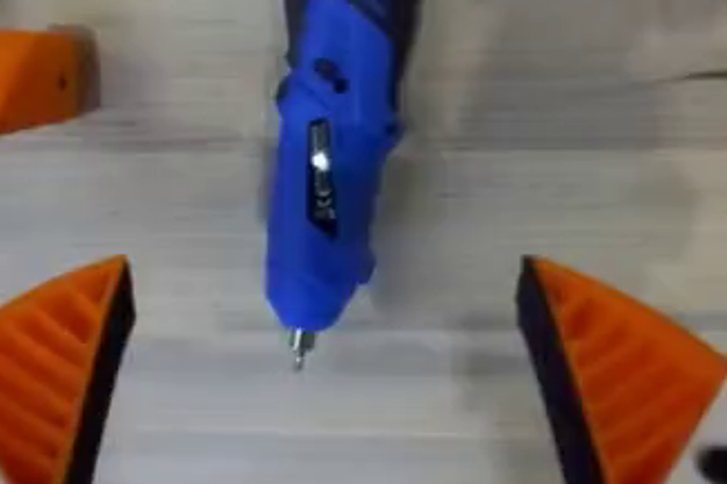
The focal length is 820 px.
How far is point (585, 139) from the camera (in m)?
0.37
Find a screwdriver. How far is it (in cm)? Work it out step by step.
Pixel: (342, 74)
Opposite edges: (277, 106), (395, 116)
Size in pixels = √((395 - 277)² + (116 - 106)²) = 118 px
True size ≈ 5.0 cm
Depth = focal length · true size / size in pixels = 820 · 5.0 / 118 = 34.7 cm
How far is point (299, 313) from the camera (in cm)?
36.2
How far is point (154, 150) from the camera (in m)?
0.39
